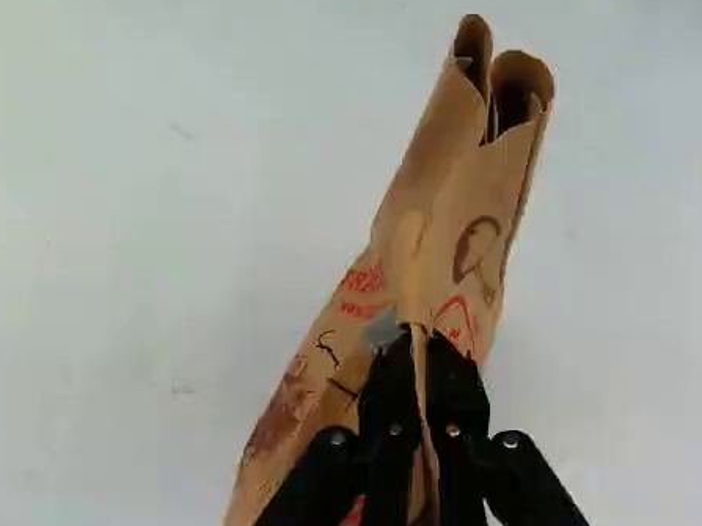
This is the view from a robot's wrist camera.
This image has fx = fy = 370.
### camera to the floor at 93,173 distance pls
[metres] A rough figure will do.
0.65 m, roughly.

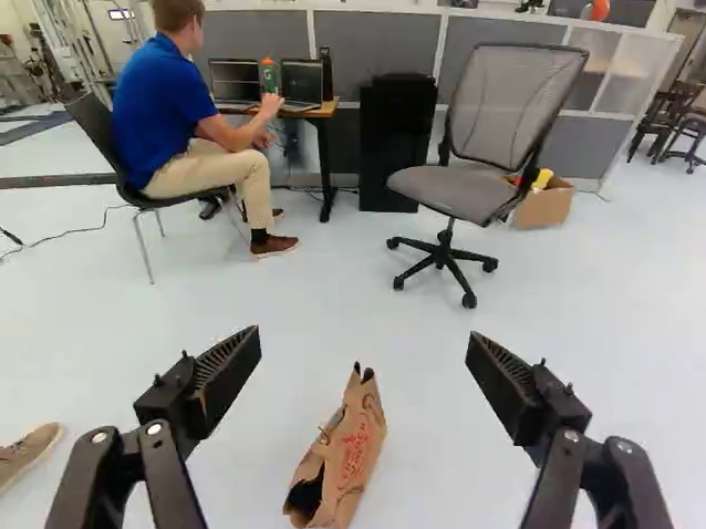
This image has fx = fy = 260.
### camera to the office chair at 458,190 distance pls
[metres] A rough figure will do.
1.11 m, roughly.

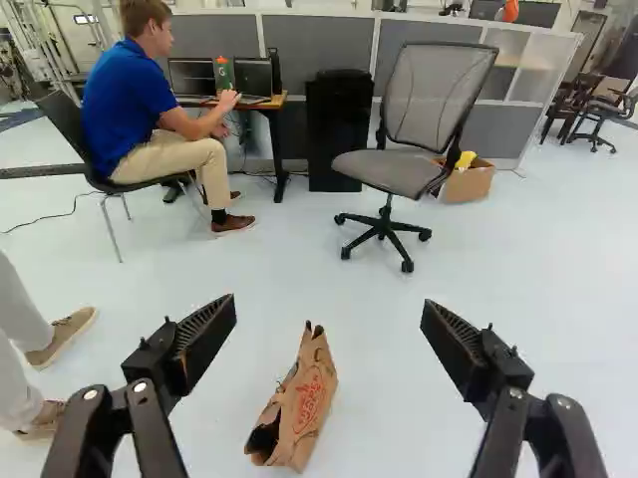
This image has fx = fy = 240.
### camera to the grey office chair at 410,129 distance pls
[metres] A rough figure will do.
1.27 m, roughly.

